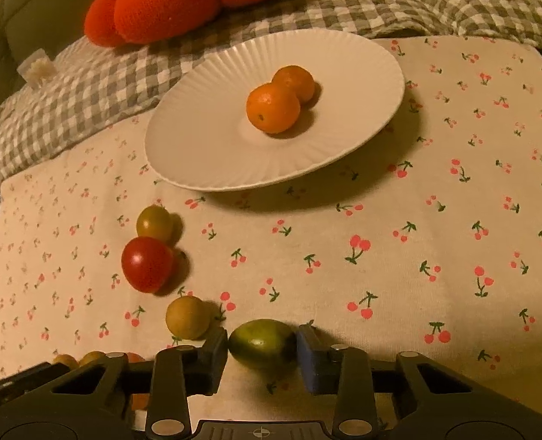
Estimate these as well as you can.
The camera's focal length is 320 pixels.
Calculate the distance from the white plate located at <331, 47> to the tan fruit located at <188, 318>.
~10 inches.
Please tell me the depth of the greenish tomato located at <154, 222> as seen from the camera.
~9 inches.
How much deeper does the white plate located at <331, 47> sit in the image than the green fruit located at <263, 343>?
~5 inches.
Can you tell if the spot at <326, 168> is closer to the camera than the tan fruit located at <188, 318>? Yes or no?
No.
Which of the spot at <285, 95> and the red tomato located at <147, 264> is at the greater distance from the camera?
The spot at <285, 95>.
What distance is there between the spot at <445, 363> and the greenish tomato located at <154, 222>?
~8 inches.
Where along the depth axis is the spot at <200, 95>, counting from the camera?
~11 inches.
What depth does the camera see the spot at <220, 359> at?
~4 inches.
